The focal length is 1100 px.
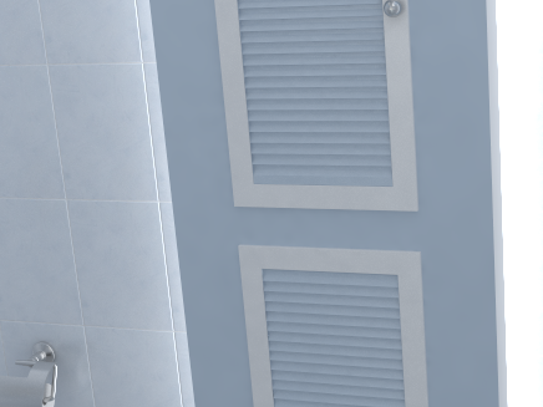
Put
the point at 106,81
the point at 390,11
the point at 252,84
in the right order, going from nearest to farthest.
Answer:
the point at 390,11
the point at 252,84
the point at 106,81

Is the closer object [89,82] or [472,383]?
[472,383]

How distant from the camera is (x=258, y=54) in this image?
2.24 metres

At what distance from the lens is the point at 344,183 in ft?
7.34

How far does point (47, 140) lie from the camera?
8.92 ft

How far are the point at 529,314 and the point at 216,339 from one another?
0.69 metres

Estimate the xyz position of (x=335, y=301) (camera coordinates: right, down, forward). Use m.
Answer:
(0.14, 0.21, 2.32)

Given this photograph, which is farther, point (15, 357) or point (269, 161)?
point (15, 357)

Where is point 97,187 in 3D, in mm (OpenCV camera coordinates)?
(-418, -39, 2706)

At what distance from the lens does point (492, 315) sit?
221cm

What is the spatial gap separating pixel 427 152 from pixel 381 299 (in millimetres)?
335

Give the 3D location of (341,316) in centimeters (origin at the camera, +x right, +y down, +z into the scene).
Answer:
(15, 24, 233)

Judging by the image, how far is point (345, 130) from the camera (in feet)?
7.24

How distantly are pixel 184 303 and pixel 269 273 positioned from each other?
225 millimetres

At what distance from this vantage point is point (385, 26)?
6.93 feet

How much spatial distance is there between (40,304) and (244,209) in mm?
782

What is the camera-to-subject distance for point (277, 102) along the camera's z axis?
225 cm

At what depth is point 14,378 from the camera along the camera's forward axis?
2.81 metres

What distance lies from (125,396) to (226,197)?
0.76 metres

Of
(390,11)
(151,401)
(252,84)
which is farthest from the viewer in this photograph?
(151,401)

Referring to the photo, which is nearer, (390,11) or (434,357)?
(390,11)

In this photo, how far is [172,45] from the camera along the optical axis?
230 cm

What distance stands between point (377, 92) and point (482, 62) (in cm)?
22
